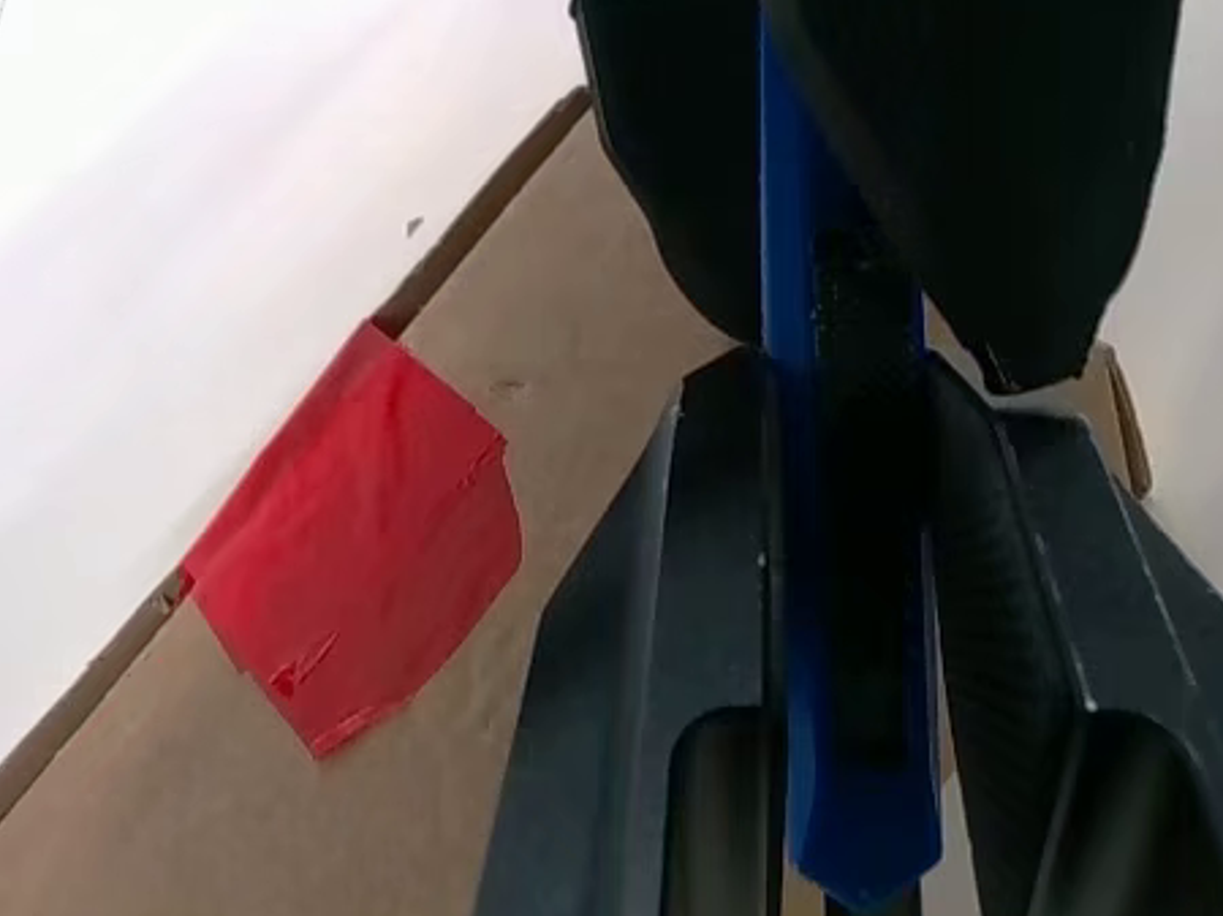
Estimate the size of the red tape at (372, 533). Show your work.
Actual size ≈ 4.4 cm
Edge pixels: (259, 677), (472, 406)
Size in the image = sqrt((472 - 259)^2 + (677 - 406)^2) = 345 px
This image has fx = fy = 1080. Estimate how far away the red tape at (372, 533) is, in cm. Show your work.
Distance from the camera = focal length * actual size / size in the image = 1080 * 4.4 / 345 = 13.8 cm
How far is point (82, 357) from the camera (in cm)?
34.5
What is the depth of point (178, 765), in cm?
13.6
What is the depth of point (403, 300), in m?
0.147
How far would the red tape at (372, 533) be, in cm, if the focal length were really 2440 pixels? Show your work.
Distance from the camera = focal length * actual size / size in the image = 2440 * 4.4 / 345 = 31.1 cm
